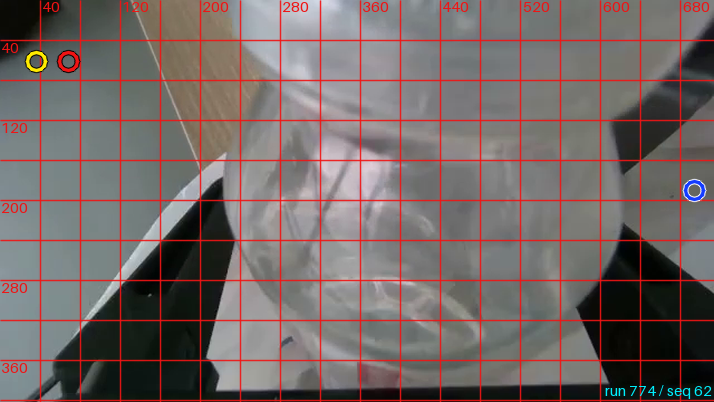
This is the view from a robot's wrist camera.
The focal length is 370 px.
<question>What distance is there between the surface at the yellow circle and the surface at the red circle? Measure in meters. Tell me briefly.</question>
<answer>Looks like 0.110 m.</answer>
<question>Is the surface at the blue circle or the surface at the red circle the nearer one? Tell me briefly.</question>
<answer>The surface at the blue circle is closer.</answer>
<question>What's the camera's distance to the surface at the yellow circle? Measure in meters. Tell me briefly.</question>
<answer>1.258 m, roughly.</answer>
